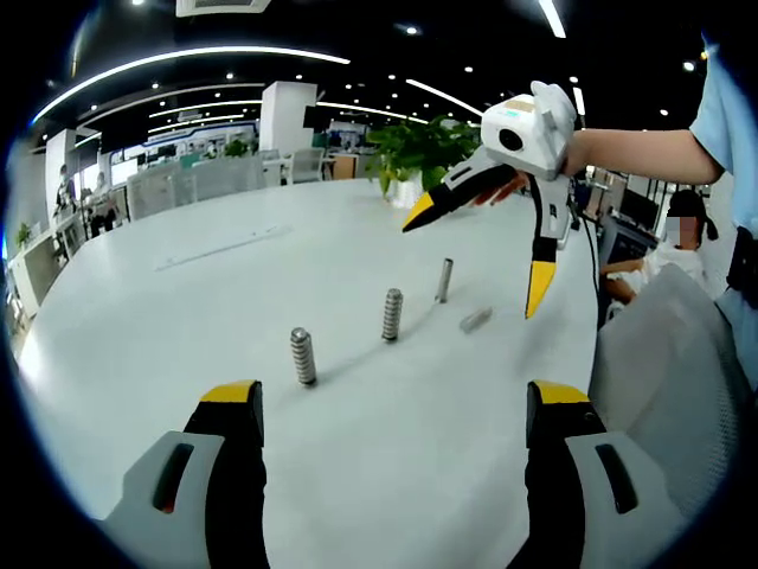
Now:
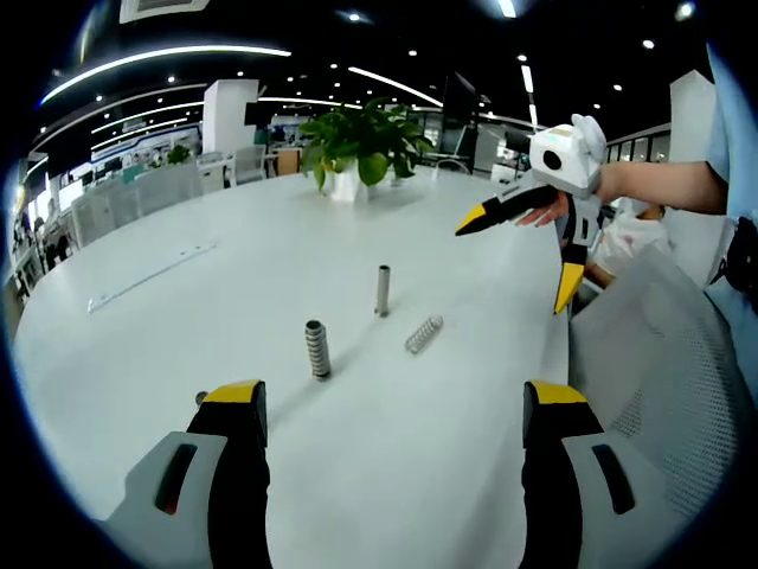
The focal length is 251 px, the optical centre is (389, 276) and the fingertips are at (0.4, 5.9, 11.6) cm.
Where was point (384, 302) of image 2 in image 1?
[444, 291]
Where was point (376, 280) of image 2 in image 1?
[439, 271]
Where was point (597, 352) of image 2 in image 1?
[619, 358]
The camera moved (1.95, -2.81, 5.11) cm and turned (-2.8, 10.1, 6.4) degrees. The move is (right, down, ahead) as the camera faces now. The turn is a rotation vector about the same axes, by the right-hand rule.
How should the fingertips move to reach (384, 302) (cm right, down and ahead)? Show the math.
In image 1: (444, 291)
Lens distortion: small
Corrected for the turn = (444, 291) rotated by (2.8, -10.1, -6.4) degrees = (400, 275)
Shift in y = 275 - 302 = -27 px
Pixels from centre = 275 - 276 = -1 px
Depth = (focal length · move down - pixels from centre · move ahead) / shift = (251 · (-2.81) - (-1) · 5.11) / (-27) = (-705.31 - (-5.11)) / (-27) = -700.2 / (-27) = 25.9 cm
Right of the camera = (x - centre x) · depth / focal length = (384 - 389) · 25.9 / 251 = -0.5 cm
Down from the camera = (y - centre y) · depth / focal length = (302 - 276) · 25.9 / 251 = 2.7 cm
From the fingertips = (right, down, depth) - fingertips = (-0.5, 2.7, 25.9) - (0.4, 5.9, 11.6) = (-0.9, -3.2, 14.3) cm
Between the fingers? no
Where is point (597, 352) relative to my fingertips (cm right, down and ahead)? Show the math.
In image 1: (619, 358)
Lens distortion: too large to triangulate
Depth ≈ 19.4 cm
Right of the camera ≈ 22.9 cm
Down from the camera ≈ 8.3 cm
From the fingertips = (right, down, depth) - fingertips = (22.9, 8.3, 19.4) - (0.4, 5.9, 11.6) = (22.5, 2.4, 7.8) cm
Between the fingers? no
